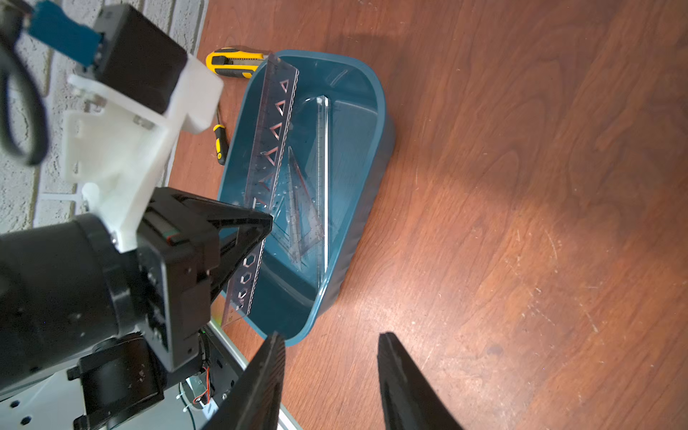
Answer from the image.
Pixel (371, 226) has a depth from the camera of 0.243 m.
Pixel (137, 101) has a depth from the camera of 0.098 m.
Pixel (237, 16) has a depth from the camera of 0.364 m.
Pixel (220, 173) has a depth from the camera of 0.371 m.
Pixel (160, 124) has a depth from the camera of 0.105 m.
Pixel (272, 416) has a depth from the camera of 0.082 m.
